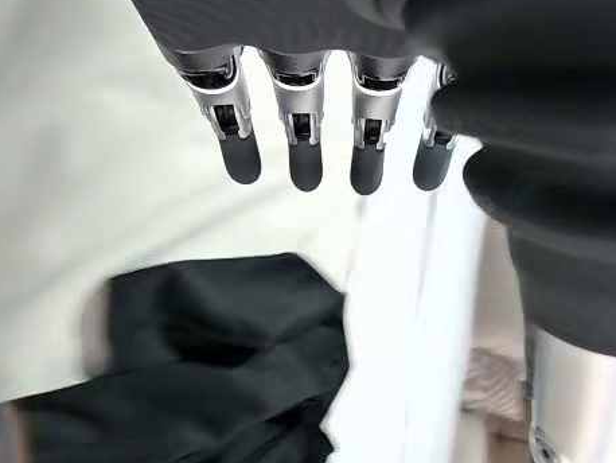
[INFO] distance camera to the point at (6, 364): 25.5 centimetres
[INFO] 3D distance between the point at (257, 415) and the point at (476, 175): 32.9 centimetres
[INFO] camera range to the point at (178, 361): 32.5 centimetres
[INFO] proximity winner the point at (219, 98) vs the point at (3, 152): The point at (219, 98)
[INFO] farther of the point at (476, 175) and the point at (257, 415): The point at (257, 415)
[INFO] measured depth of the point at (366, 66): 12.9 centimetres
